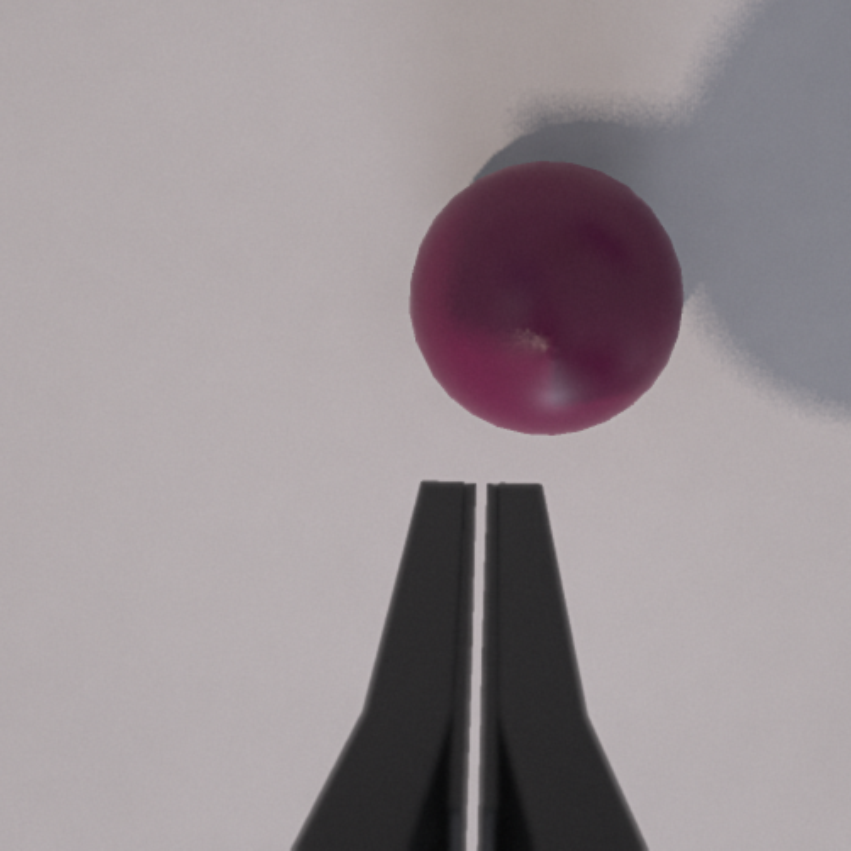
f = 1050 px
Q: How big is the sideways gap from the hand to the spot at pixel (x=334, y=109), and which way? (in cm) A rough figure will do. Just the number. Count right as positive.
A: -2
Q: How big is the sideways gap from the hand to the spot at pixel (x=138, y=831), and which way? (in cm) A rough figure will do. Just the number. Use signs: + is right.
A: -8
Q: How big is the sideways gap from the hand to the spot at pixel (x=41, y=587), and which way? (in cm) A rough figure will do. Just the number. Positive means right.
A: -8
